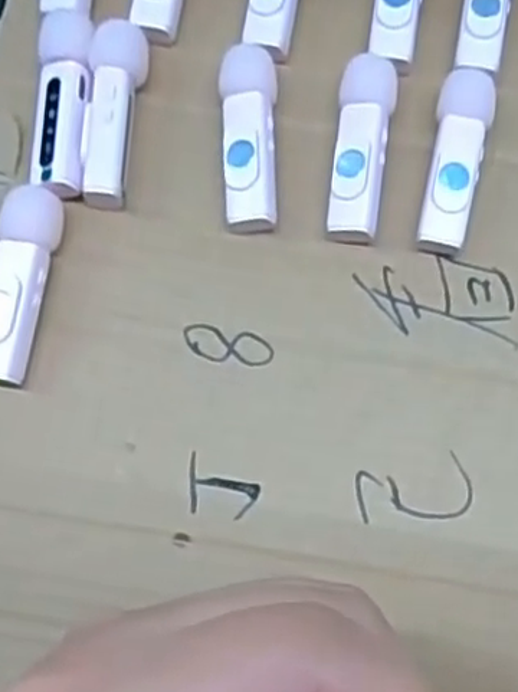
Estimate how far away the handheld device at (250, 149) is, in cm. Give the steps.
Opposite edges: (248, 44), (247, 232)
Real size ≈ 6.4 cm
Apparent size = √((248 − 247)² + (232 − 44)²) = 188 px
Focal length ≈ 890 px
Depth = focal length × real size ÷ apparent size = 890 × 6.4 ÷ 188 = 30.3 cm
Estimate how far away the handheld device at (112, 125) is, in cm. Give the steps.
Opposite edges: (123, 19), (102, 207)
Real size ≈ 6.5 cm
Apparent size = √((123 − 102)² + (207 − 19)²) = 189 px
Depth = focal length × real size ÷ apparent size = 890 × 6.5 ÷ 189 = 30.6 cm
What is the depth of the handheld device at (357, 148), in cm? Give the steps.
Opposite edges: (373, 54), (346, 241)
Real size ≈ 6.4 cm
Apparent size = √((373 − 346)² + (241 − 54)²) = 189 px
Depth = focal length × real size ÷ apparent size = 890 × 6.4 ÷ 189 = 30.1 cm
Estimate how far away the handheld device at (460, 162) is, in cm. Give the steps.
Opposite edges: (474, 68), (437, 252)
Real size ≈ 6.3 cm
Apparent size = √((474 − 437)² + (252 − 68)²) = 188 px
Depth = focal length × real size ÷ apparent size = 890 × 6.3 ÷ 188 = 29.8 cm
